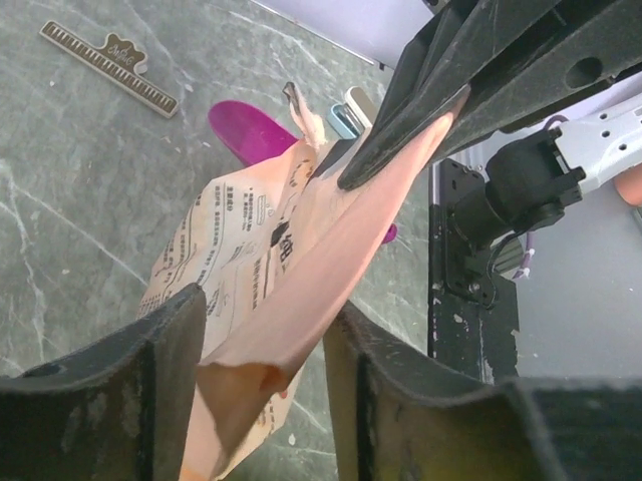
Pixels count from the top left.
Q1. Which of the two, the point at column 345, row 21 or the point at column 305, row 392, is further from the camera?
A1. point at column 345, row 21

Q2. How far apart, point to point, are the point at column 345, row 21 and the point at column 614, row 151? Give it in cm. A rough figure will do. Just the number.
A2. 41

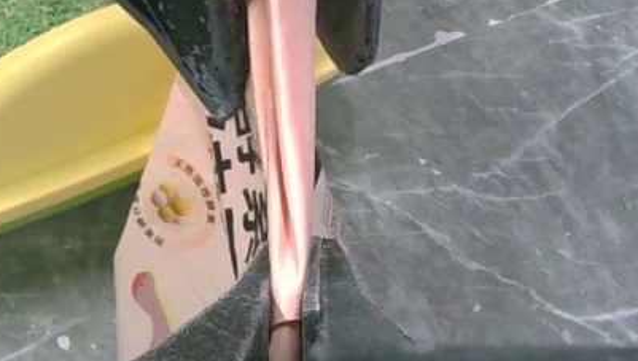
Q3. Which of the two, the point at column 287, row 342 or the point at column 438, row 293, is further from the camera?
A3. point at column 438, row 293

Q4. How far apart, point to point, are the point at column 334, row 295 and the point at column 571, row 207? Give it in cm. A rough figure will do. Just the number.
A4. 35

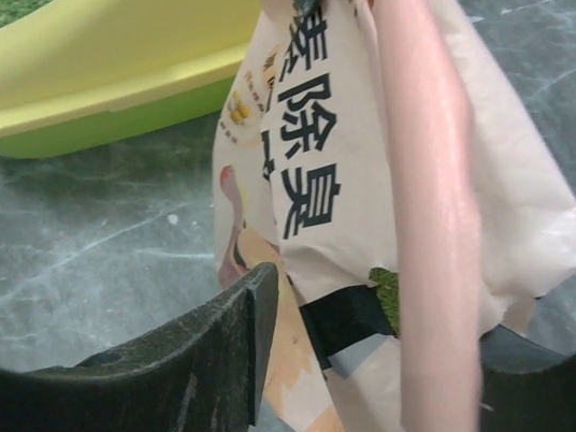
Q5. Which of the two, the point at column 126, row 39 or the point at column 492, row 238, is further from the camera?
A5. point at column 126, row 39

Q6. How far apart, point to point, are the point at column 126, row 39 and the point at column 373, row 356? Give it in cm. A rough figure will do. Just the number.
A6. 21

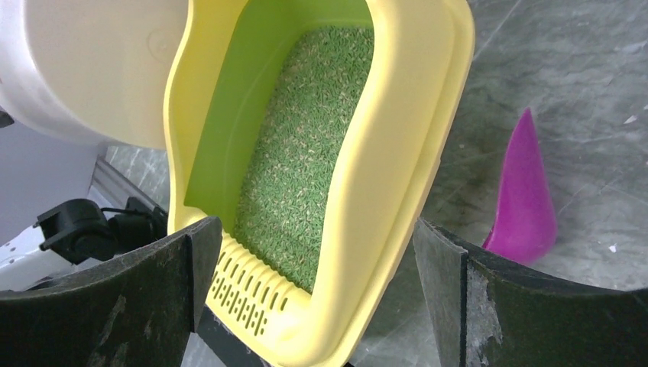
Q7. Which of the two, the point at column 230, row 128 or the point at column 577, row 42, is further from the camera?
A7. point at column 230, row 128

Q8. How far apart, point to point, are the point at column 577, row 42 and the point at column 270, row 112? Give it in cm. A rough figure will do. Just the number.
A8. 32

